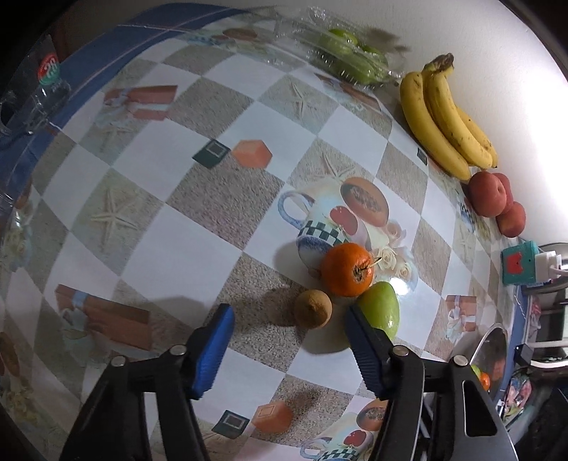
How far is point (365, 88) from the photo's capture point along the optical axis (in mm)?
228

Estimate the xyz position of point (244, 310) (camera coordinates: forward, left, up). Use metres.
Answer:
(0.139, 0.029, -0.040)

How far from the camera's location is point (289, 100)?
0.584 feet

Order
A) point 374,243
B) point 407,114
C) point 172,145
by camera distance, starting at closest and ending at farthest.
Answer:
point 172,145, point 374,243, point 407,114

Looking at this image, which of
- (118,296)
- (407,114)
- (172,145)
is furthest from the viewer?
(407,114)

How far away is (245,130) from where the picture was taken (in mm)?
161

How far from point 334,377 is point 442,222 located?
0.208 m

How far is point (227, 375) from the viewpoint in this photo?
4.98 inches

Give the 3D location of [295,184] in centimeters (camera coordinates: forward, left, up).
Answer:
(16.5, -0.6, 5.1)

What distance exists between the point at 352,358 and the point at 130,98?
1.038 feet

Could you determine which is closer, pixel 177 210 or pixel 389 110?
pixel 177 210

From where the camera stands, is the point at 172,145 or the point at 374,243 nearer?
the point at 172,145

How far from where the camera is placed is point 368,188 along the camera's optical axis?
0.185 m

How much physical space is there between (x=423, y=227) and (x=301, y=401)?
20.3 cm

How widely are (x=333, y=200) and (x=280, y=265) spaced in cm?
7.0

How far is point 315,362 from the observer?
14.6cm

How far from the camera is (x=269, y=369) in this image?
0.136m

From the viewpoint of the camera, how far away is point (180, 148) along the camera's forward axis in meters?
0.143

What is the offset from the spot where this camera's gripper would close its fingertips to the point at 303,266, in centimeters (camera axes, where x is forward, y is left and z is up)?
(2.5, -1.1, 2.3)

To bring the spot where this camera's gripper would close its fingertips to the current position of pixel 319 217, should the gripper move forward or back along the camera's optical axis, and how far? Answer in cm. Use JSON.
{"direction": "forward", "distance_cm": 3.5}

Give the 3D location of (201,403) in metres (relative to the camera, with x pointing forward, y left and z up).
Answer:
(0.116, 0.061, -0.108)

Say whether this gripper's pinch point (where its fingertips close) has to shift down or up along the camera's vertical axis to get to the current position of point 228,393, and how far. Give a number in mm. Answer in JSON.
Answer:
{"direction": "down", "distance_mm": 65}

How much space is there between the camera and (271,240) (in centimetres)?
15.3

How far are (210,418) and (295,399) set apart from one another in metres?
0.065

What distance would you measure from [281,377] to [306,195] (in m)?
0.138

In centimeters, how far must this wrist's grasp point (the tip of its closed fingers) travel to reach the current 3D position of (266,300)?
2.0

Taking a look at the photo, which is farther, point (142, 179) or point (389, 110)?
point (389, 110)
